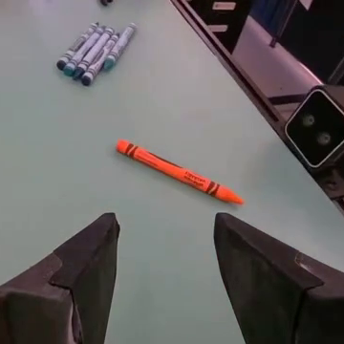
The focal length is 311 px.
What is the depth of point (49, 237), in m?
0.168
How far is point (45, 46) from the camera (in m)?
0.303
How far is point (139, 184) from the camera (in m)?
0.203
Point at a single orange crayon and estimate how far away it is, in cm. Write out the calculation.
Position in the image: (178, 173)
Edges: (116, 144), (242, 203)
Span in the image = √((242 − 116)² + (203 − 144)²) = 139 px
Physical span ≈ 9.3 cm
Depth = focal length × physical span ÷ span in the image = 311 × 9.3 ÷ 139 = 20.8 cm
